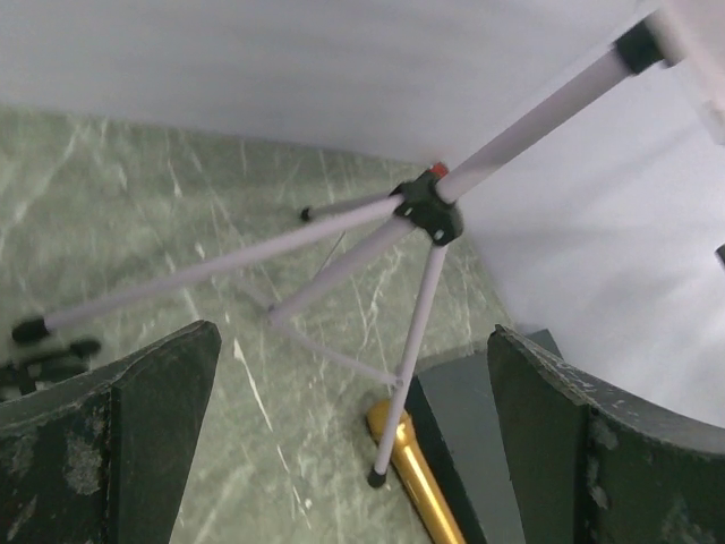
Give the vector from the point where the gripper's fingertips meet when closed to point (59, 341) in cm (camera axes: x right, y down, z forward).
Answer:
(-23.9, 3.7, 24.3)

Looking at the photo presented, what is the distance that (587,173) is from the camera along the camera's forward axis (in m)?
0.891

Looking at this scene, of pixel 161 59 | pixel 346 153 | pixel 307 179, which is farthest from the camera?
pixel 346 153

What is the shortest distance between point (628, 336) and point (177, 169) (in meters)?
0.791

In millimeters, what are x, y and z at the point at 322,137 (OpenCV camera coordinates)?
(-63, -210, 768)

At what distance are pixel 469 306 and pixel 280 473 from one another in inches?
19.57

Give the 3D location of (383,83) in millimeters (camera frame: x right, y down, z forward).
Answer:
(31, -274, 712)

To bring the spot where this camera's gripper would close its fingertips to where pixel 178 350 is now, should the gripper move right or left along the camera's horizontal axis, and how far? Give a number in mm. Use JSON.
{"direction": "left", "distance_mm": 41}

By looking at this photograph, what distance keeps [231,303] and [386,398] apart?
229mm

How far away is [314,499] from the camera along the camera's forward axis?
0.480 meters

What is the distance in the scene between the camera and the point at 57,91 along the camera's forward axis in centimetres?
48.1

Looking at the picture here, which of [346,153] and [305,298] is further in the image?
[346,153]

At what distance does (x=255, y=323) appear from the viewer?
53.6cm

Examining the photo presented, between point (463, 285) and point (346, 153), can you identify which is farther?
point (463, 285)

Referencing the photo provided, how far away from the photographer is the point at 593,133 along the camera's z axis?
878 mm

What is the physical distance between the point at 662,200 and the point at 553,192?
0.610ft

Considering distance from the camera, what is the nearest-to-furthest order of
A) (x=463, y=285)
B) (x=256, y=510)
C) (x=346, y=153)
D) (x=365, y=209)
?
(x=365, y=209) → (x=256, y=510) → (x=346, y=153) → (x=463, y=285)

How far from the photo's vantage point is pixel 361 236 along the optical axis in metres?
0.746

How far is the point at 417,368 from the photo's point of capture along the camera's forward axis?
2.244 ft

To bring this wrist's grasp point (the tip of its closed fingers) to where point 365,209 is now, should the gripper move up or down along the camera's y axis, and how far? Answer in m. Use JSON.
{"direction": "up", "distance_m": 0.064}

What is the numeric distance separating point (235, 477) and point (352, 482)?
13.9cm

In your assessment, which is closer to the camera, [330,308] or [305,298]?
[305,298]

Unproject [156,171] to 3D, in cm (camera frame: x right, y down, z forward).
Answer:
(-22.7, -11.1, 54.4)

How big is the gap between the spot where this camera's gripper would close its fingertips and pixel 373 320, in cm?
52.6

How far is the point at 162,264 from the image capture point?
1.618 ft

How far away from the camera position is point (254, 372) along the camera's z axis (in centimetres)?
50.4

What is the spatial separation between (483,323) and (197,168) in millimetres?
546
